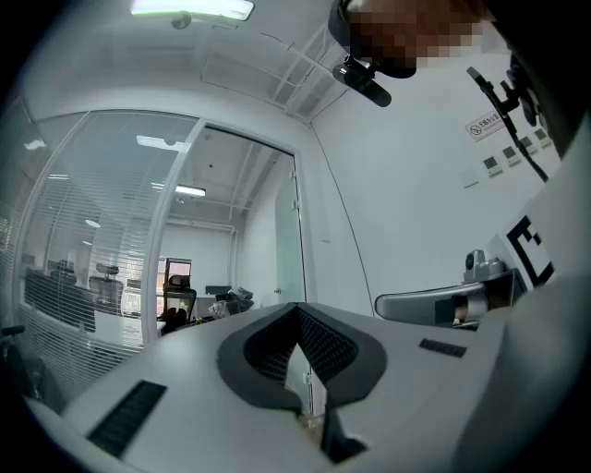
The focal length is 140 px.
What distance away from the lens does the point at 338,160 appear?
121.7 cm

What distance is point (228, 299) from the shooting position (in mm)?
2447

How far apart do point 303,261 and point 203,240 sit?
4.31 metres

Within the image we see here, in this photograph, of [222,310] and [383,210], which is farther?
[222,310]

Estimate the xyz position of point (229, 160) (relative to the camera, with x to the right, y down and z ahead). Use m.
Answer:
(-1.518, -1.754, 2.810)

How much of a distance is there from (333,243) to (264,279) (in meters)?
1.78

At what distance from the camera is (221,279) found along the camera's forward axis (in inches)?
157.89

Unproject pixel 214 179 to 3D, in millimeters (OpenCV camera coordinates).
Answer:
(-2198, -1548, 3346)

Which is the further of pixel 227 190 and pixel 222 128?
pixel 227 190

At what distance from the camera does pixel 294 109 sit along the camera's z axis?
5.199 ft

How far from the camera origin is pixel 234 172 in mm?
3184

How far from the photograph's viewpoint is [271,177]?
2.91 metres

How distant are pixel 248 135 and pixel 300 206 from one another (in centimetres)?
85.5

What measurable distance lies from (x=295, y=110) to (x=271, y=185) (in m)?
1.51

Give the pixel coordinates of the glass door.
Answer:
(288, 236)

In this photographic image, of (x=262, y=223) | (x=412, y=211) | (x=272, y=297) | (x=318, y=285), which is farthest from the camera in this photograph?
(x=262, y=223)

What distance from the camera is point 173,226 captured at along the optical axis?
11.931 feet

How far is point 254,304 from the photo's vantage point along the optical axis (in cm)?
263.9
